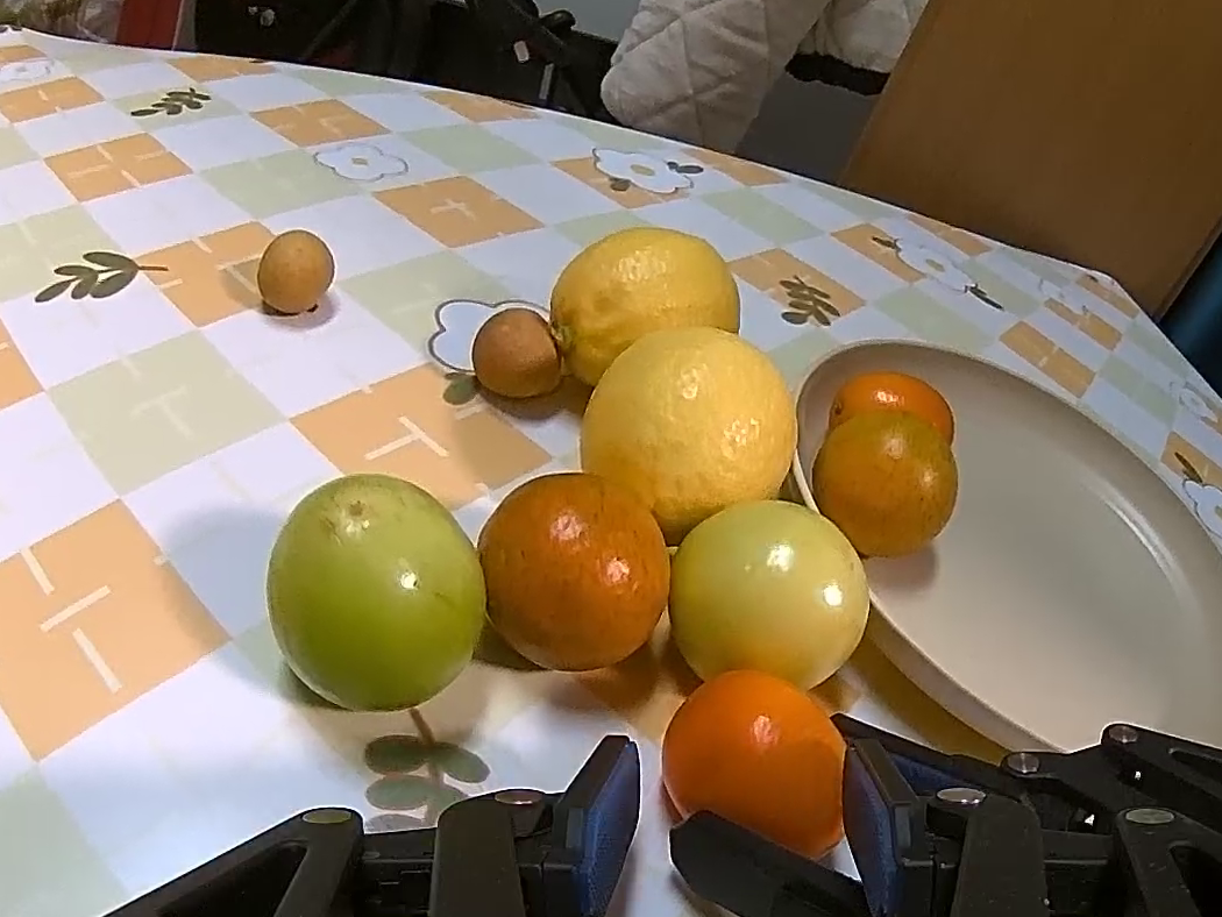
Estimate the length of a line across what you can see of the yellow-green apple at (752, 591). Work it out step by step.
Actual span ≈ 4.7 cm
Edges: (670, 584), (870, 602)
Span in the image = sqrt((870 - 670)^2 + (602 - 584)^2) = 201 px
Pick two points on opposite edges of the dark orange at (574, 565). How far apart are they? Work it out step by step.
Actual span ≈ 4.3 cm
Edges: (560, 474), (592, 670)
Span in the image = sqrt((592 - 560)^2 + (670 - 474)^2) = 199 px
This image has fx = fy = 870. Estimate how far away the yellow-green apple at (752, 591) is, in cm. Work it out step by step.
Distance = focal length * actual span / span in the image = 870 * 4.7 / 201 = 20.3 cm
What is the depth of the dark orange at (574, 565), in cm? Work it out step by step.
Distance = focal length * actual span / span in the image = 870 * 4.3 / 199 = 18.8 cm
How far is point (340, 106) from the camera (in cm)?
37.0
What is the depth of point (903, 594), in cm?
26.0
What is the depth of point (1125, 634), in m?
0.290
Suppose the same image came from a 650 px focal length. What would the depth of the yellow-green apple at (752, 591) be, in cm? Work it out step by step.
Distance = focal length * actual span / span in the image = 650 * 4.7 / 201 = 15.2 cm
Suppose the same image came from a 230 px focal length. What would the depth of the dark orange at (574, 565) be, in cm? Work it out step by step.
Distance = focal length * actual span / span in the image = 230 * 4.3 / 199 = 5.0 cm
